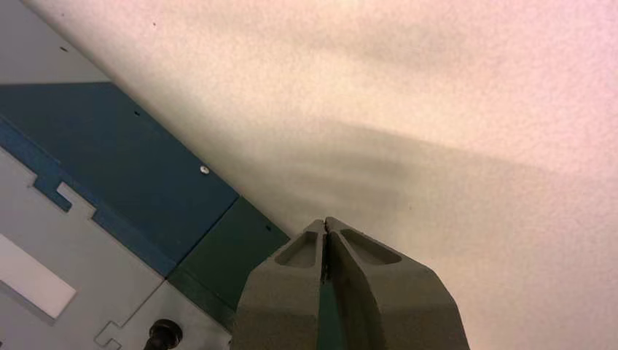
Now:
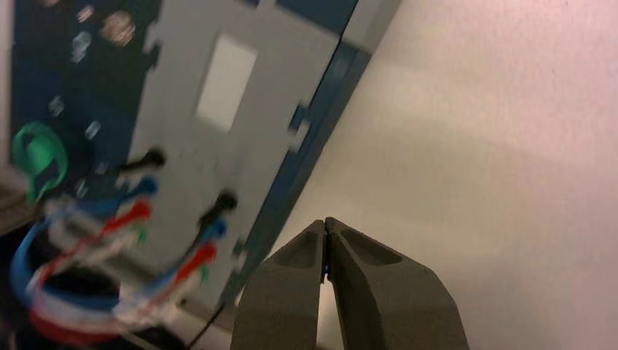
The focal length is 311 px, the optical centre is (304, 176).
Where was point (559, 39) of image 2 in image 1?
[415, 238]
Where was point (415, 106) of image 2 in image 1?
hidden
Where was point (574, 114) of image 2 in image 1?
hidden
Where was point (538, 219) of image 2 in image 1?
out of view
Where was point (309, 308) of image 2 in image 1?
on the gripper
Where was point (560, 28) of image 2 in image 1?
[413, 228]
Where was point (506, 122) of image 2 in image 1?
hidden
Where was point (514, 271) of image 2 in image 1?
out of view
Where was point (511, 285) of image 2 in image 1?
out of view
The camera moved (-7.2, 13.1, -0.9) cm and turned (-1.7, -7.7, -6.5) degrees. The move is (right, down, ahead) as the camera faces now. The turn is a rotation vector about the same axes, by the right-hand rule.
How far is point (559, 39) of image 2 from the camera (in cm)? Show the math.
Match in image 1: (415, 238)
Lens distortion: small
With the camera's turn undone = (415, 238) rotated by (1.7, 7.7, 6.5) degrees = (456, 247)
Disparity in y = 247 - 39 = 208 px
Pixels from centre = 247 - 176 = 71 px
Depth = (focal length * move down - pixels from centre * move ahead) / disparity = (311 * 13.1 - 71 * (-0.9)) / 208 = (4074.1 - (-63.9)) / 208 = 4138 / 208 = 19.9 cm
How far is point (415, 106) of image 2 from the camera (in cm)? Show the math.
Match in image 1: hidden, so can't triangulate
Estimated depth: about 23.5 cm
